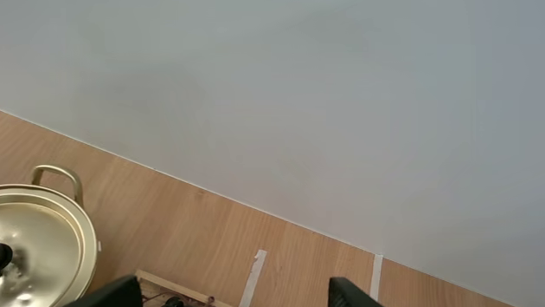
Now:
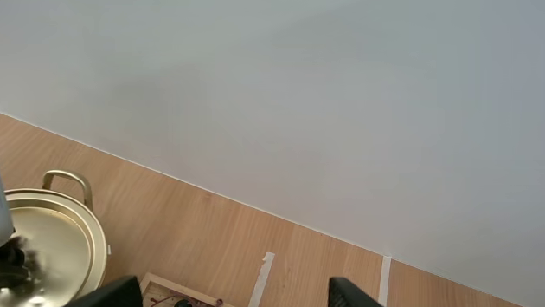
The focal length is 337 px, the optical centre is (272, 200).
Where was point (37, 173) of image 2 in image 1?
[26, 167]
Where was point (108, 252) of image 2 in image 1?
[98, 249]
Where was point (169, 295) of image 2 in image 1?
[160, 292]
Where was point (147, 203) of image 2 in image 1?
[139, 199]
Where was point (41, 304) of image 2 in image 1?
[29, 301]
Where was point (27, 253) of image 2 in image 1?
[15, 249]
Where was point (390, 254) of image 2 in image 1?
[382, 253]
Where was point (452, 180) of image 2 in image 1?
[444, 180]
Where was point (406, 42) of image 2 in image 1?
[399, 42]
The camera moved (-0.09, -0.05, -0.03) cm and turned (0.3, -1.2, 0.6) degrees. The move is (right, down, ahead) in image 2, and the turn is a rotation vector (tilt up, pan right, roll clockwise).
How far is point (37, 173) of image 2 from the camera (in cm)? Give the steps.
In image 1: (26, 167)
Lens distortion: small
Without the rotation = (26, 167) rotated by (-0.3, 1.2, -0.6) degrees = (36, 172)
Shift in x = 36 - 37 = -1 px, too small to triangulate
Depth by eye ≈ 45.1 cm
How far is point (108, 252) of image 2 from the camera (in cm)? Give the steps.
In image 1: (98, 249)
Lens distortion: small
Without the rotation = (98, 249) rotated by (-0.3, 1.2, -0.6) degrees = (107, 252)
Shift in x = 107 - 108 = -1 px, too small to triangulate
Depth by eye ≈ 34.2 cm
